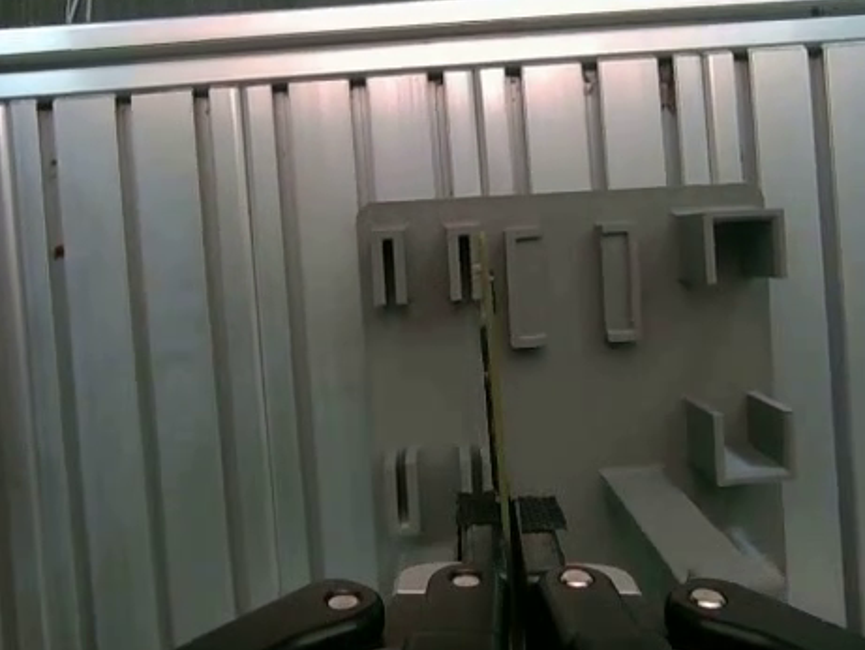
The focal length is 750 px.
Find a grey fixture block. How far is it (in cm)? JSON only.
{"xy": [764, 461], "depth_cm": 35.1}
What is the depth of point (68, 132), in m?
0.38
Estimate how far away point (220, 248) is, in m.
0.38
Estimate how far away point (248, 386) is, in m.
0.38
